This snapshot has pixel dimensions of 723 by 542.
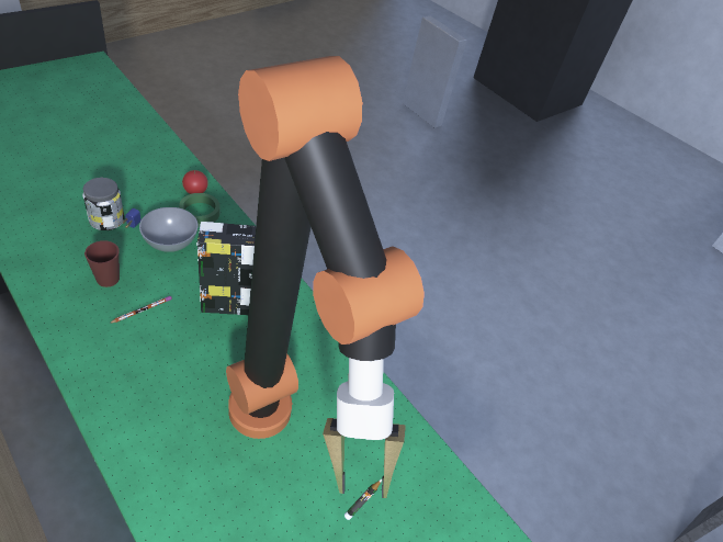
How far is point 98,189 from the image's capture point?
132.5 cm

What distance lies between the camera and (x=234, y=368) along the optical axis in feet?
3.31

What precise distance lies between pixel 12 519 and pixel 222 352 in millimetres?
506

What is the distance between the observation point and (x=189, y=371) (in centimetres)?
115.9

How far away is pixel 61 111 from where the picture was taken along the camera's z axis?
65.64 inches

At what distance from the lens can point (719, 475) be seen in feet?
7.31

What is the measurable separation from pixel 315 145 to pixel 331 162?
0.082ft

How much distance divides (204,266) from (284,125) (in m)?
0.64

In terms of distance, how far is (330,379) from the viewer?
1.20m

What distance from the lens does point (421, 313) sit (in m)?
2.54

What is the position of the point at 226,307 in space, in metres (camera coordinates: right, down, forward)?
(-0.285, 0.078, 1.255)

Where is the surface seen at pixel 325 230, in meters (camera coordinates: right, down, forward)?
(-0.039, -0.043, 0.644)

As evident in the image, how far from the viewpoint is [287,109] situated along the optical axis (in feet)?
1.88

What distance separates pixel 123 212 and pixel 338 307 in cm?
91.9

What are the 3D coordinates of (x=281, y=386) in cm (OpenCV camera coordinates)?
(-13.8, 19.8, 101.9)

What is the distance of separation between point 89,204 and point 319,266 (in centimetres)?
138.8

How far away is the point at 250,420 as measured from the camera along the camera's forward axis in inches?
42.10

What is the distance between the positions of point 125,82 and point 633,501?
2.17 meters
